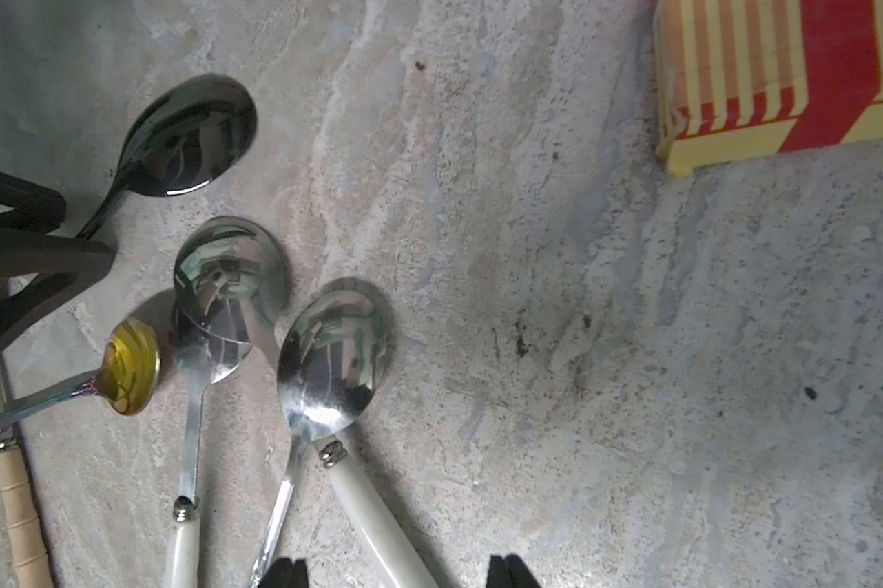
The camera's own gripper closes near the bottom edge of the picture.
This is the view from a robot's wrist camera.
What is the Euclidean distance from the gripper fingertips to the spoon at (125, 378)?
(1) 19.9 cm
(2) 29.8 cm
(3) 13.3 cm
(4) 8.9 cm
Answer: 3
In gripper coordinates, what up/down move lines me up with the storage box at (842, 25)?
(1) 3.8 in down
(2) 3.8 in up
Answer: 2
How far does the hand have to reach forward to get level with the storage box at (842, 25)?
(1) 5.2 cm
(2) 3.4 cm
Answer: 1
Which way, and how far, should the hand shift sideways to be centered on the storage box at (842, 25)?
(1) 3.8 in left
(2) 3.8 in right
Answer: 2
